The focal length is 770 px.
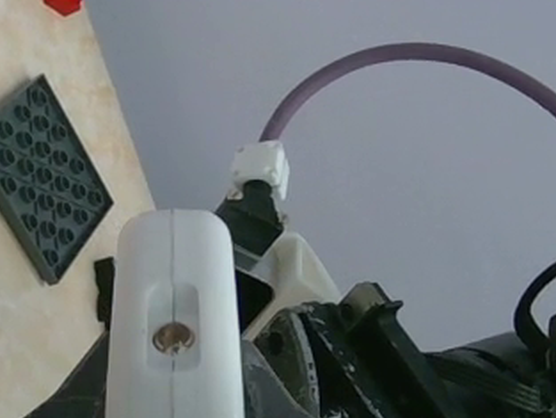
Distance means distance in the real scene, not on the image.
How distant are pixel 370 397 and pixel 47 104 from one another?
0.463m

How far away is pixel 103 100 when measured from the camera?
0.732 m

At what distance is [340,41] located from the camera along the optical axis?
0.758m

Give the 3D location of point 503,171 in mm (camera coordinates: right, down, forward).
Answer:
(204, -33, 744)

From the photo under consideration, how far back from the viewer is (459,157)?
752 mm

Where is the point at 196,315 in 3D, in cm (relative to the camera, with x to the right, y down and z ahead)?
(-1.1, 1.4, 9.8)

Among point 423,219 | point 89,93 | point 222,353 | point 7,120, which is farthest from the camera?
point 423,219

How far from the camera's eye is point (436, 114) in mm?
750

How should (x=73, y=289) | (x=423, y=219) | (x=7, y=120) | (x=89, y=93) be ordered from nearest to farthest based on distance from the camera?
(x=7, y=120) → (x=73, y=289) → (x=89, y=93) → (x=423, y=219)

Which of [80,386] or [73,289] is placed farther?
[73,289]

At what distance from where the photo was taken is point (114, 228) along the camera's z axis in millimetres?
686

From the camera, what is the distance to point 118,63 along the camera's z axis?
2.678 feet

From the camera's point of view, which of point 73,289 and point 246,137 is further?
point 246,137

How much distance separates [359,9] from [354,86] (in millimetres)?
70

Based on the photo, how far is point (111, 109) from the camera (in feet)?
2.437

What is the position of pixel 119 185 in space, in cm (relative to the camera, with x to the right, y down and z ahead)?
(-15.1, -2.2, 71.8)

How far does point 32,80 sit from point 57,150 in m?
0.059

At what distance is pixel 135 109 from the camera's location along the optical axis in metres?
0.822

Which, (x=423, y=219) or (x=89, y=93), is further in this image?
(x=423, y=219)

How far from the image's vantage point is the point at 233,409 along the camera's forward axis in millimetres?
89

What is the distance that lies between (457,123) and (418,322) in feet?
0.656

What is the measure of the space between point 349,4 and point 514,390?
0.540 metres

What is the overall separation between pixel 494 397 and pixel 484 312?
0.522 meters
